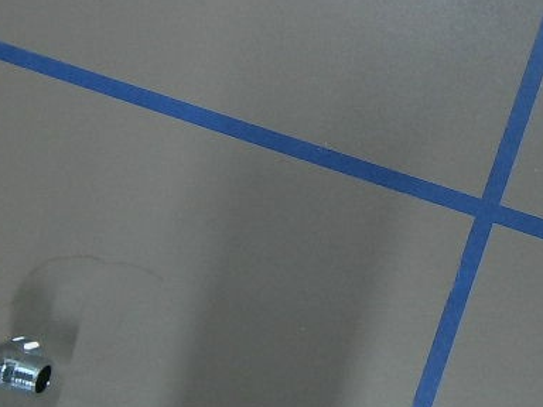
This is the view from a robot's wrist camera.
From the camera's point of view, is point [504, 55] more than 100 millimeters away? yep
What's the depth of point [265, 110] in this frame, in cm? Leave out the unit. 36.4
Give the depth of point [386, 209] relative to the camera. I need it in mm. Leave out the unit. 349
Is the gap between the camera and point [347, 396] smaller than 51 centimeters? yep
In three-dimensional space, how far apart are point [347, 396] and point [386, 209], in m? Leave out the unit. 0.102
